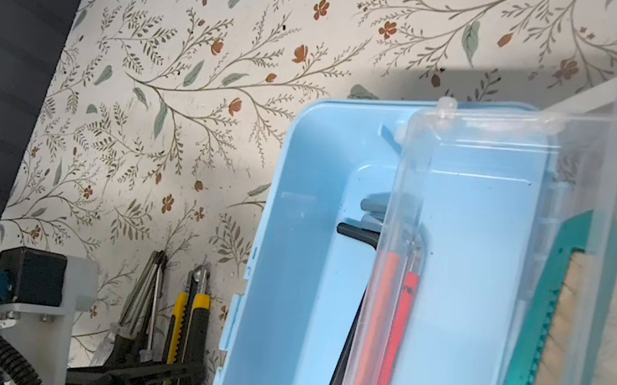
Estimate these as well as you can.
Looking at pixel (84, 250) and pixel (406, 67), the one further back is pixel (84, 250).
By my estimate, pixel (236, 151) is 418 mm from the camera.
From pixel (406, 67) to pixel (194, 320) it is 246 mm.
Of pixel (434, 325) and pixel (101, 286), the more distant from the viewpoint is pixel (101, 286).
In this photo, of pixel (77, 73) and pixel (194, 320), the one closer to the camera is pixel (194, 320).
The straight-line distance between pixel (236, 151) and pixel (434, 325) is 232 mm.
